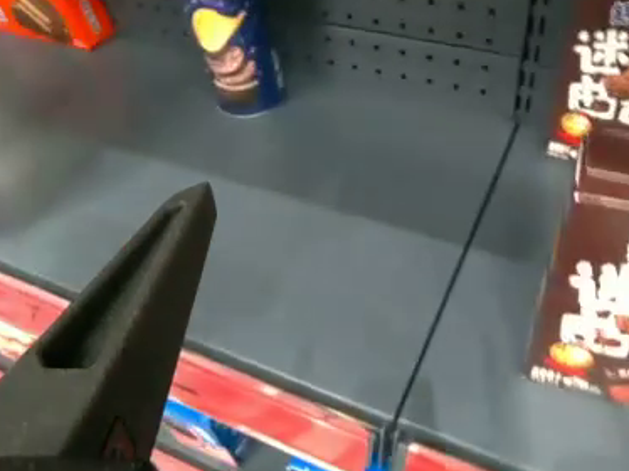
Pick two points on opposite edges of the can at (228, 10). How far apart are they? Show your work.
Real span ~ 5.8 cm
Edges: (188, 20), (260, 3)
Span in the image = sqrt((260 - 188)**2 + (20 - 3)**2) = 74 px
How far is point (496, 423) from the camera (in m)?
0.303
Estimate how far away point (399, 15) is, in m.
0.451
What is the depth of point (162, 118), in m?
0.510
